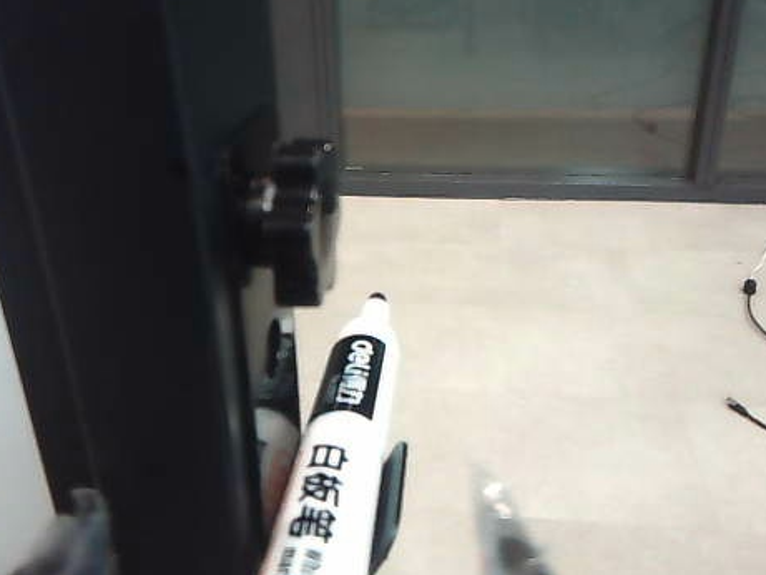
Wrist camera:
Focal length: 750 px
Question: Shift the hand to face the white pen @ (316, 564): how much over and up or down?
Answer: 0.1 inches to the right, then 0.6 inches down

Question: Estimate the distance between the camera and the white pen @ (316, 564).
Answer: ~4.2 inches

